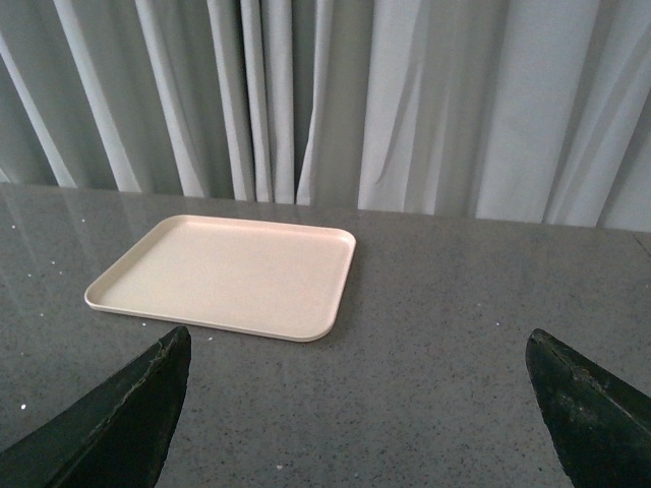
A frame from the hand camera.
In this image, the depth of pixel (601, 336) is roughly 429 millimeters.
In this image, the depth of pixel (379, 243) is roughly 594 millimeters.
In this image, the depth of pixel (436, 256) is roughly 564 millimeters.
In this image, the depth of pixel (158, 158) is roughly 744 millimeters.
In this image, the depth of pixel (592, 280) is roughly 511 millimeters.
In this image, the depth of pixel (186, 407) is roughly 364 millimeters.
